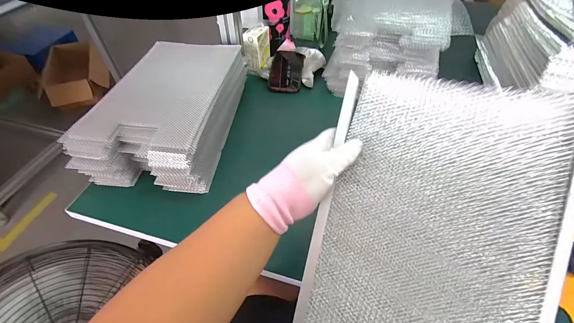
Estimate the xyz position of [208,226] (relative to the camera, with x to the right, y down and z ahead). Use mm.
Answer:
(-82, 68, 291)

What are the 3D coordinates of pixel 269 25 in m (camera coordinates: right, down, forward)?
(-0.044, -0.354, 0.726)

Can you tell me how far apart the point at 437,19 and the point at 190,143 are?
21.00 inches

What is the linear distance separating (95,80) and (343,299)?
2.09 meters

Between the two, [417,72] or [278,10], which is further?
[278,10]

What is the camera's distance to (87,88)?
5.833 feet

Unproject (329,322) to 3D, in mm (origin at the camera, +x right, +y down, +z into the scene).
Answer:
(44, 168, 292)

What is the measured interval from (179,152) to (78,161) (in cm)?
17.9

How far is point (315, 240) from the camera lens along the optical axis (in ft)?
1.01

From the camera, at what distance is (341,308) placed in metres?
0.29

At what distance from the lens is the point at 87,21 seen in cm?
152.1

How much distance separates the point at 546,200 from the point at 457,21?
1.424 feet

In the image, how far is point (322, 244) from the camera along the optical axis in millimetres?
306

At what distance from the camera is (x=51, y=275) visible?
2.010ft

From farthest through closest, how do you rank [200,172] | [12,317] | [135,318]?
[12,317]
[200,172]
[135,318]

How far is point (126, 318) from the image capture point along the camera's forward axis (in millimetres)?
234

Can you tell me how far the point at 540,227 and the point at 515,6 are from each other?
65.3 cm

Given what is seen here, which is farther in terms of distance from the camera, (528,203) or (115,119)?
(115,119)

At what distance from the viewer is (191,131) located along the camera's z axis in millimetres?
460

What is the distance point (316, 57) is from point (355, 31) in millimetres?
178

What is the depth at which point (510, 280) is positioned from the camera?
25.0 centimetres

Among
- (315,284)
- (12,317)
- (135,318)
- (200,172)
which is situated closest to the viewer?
(135,318)
